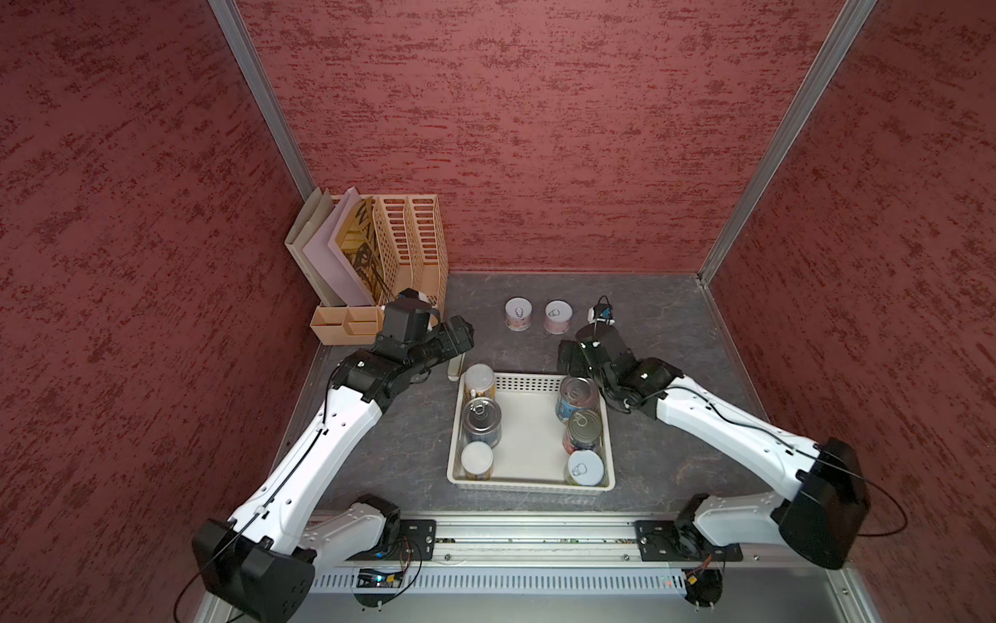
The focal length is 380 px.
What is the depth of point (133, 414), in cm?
55.9
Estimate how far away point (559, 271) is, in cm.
126.1
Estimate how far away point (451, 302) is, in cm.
116.0
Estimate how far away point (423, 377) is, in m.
0.991
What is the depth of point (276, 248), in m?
0.900
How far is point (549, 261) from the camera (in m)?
1.242
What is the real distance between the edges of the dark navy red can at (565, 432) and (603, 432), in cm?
8.1
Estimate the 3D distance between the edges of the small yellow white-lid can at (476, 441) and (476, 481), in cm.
7.9
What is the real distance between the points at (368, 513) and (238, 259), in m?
0.560
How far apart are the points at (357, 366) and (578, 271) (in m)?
0.898
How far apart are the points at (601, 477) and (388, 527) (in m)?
0.420
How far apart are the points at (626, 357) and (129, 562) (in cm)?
81.1
